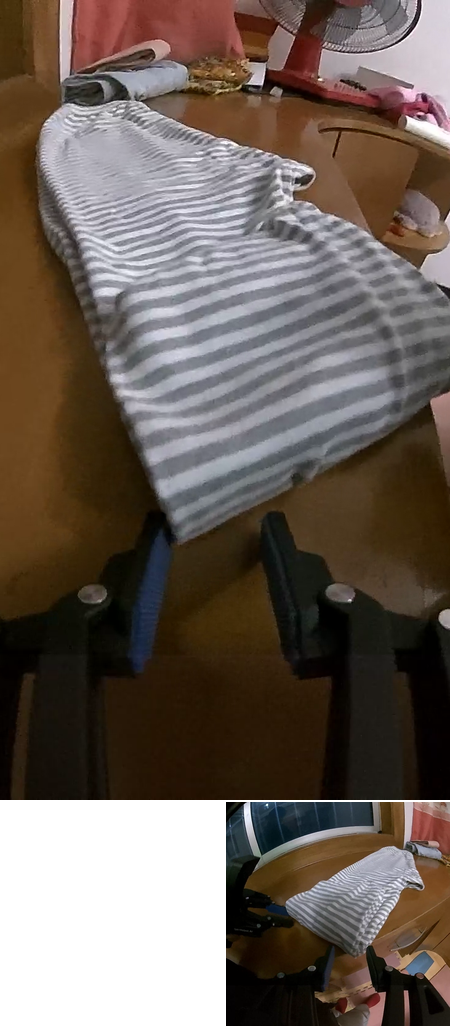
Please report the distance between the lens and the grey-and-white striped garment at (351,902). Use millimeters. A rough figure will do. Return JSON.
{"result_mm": 179}
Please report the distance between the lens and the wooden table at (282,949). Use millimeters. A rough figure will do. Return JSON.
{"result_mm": 175}
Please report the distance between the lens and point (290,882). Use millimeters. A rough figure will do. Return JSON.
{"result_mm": 337}
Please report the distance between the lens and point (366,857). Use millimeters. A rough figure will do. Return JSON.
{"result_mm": 314}
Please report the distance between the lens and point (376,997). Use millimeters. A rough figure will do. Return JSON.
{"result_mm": 544}
